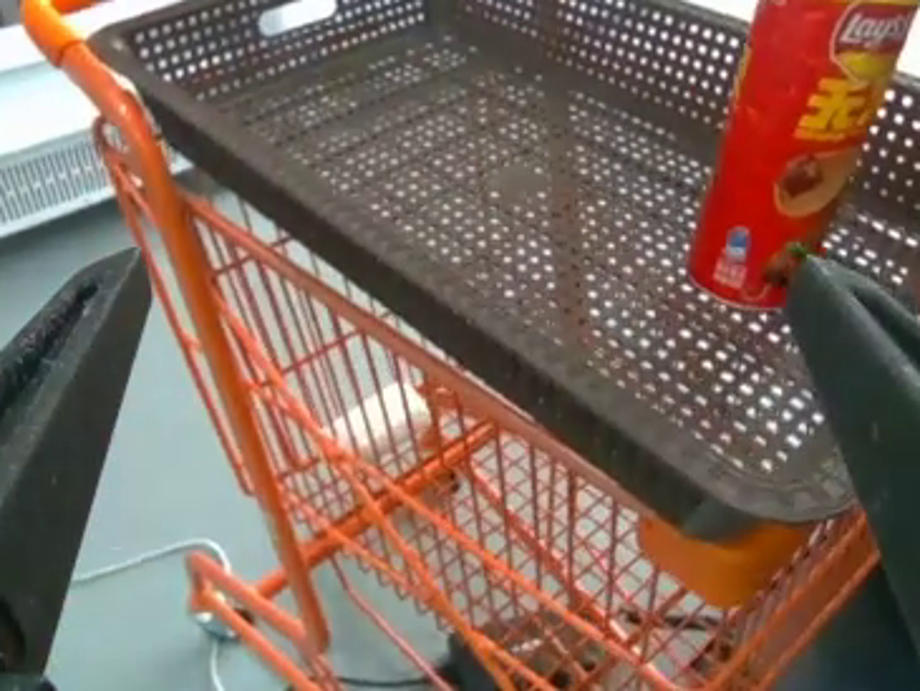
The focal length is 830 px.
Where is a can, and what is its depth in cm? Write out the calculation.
Pixel: (817, 92)
Edge pixels: (741, 61), (873, 116)
Size in the image = √((873 − 741)² + (116 − 61)²) = 143 px
Actual size ≈ 6.3 cm
Distance = focal length × actual size ÷ size in the image = 830 × 6.3 ÷ 143 = 36.6 cm
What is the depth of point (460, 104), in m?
0.622
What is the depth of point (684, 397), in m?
0.408
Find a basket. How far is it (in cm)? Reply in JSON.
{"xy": [328, 3], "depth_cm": 66.2}
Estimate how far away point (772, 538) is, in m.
0.283
